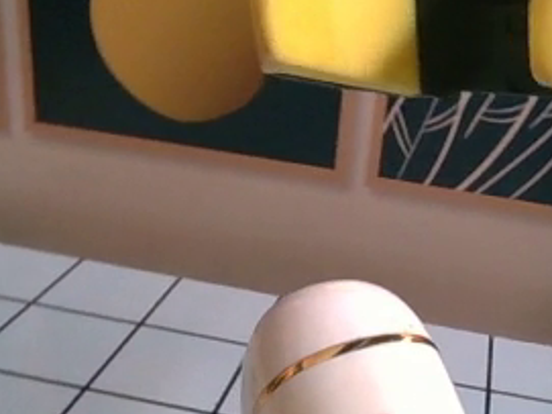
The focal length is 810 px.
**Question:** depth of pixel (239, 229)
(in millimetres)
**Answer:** 828 mm

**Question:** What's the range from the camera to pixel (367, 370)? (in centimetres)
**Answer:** 7.9 cm

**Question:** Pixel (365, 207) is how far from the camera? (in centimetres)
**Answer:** 78.4 cm

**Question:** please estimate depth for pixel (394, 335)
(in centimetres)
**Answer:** 8.3 cm

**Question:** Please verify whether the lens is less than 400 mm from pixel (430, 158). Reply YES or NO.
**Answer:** NO

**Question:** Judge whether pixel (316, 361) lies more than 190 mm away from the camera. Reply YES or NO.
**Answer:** NO

